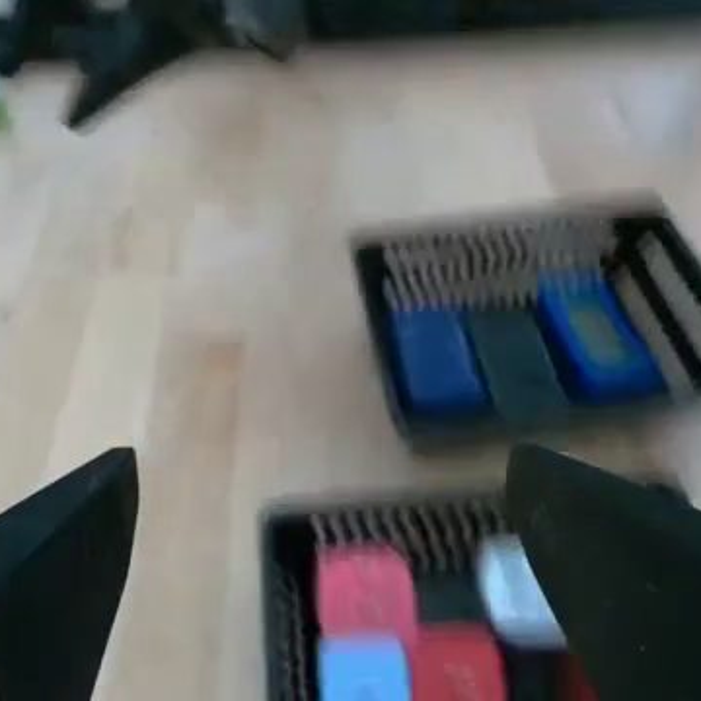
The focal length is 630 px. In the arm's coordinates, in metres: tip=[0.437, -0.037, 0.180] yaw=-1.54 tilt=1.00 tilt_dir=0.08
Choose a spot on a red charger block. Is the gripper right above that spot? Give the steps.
Red charger block: at (367, 594)
Going straight down, the gripper lands at: (322, 645)
Gap right in the picture ≈ 0.018 m
Gap up in the picture ≈ 0.018 m
Picture right, in the arm's axes = (cos(yaw), sin(yaw)) = (cos(-1.54), sin(-1.54)) = (0.031, -1.000)
Picture up, in the arm's axes = (-sin(yaw), cos(yaw)) = (1.000, 0.031)
Move = gap right × picture right + gap up × picture up = 0.018 × (0.031, -1.000) + 0.018 × (1.000, 0.031) = (0.019, -0.017) m
Goal = tip + move = (0.437, -0.037) + (0.019, -0.017) = (0.456, -0.054) m
Length of the move = √(0.019² + (-0.017)²) = 0.025 m
Lined up (within 0.02 m)? 0.025 ≥ 0.02, so no
